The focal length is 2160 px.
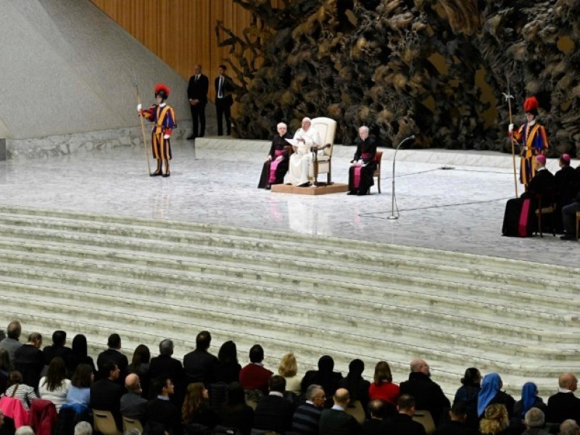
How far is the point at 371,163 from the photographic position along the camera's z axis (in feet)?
92.9

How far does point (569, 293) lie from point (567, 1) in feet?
38.7

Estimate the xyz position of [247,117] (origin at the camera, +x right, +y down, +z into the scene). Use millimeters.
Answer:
(-745, -1751, 37998)

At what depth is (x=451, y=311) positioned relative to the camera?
64.3 ft

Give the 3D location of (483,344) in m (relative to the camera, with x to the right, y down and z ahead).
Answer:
(1.65, 1.09, 18.50)

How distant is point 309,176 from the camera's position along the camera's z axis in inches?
1141

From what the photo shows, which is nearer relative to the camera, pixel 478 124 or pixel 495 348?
pixel 495 348

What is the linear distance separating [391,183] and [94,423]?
613 inches

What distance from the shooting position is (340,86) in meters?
35.8

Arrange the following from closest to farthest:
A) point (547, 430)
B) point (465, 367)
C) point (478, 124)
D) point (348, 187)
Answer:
point (547, 430) → point (465, 367) → point (348, 187) → point (478, 124)

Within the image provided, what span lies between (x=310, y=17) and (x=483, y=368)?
18.8 m

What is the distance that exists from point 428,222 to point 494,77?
946 centimetres

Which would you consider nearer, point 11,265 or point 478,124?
point 11,265

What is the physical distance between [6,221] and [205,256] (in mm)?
3627

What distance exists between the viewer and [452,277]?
20546 millimetres

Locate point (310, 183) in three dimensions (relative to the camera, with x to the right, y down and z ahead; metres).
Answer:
(0.28, -0.46, 28.95)

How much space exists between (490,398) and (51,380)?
3.15m

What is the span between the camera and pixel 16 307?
22.3 m

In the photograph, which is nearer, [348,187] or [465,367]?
[465,367]

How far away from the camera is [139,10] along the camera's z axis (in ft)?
134

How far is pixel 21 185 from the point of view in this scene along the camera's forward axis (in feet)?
97.9

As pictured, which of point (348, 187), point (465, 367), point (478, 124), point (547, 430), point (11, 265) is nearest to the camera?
point (547, 430)

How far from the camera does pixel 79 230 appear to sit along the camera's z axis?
24538 millimetres
